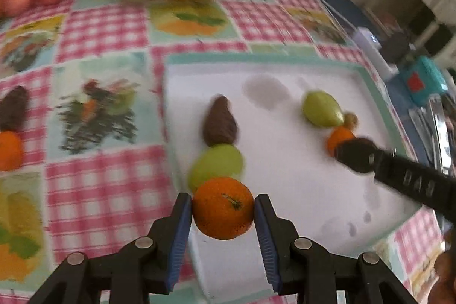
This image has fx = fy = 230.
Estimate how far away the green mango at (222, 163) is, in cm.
18.2
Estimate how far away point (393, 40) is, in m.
0.31
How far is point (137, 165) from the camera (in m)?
0.20
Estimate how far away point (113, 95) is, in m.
0.22
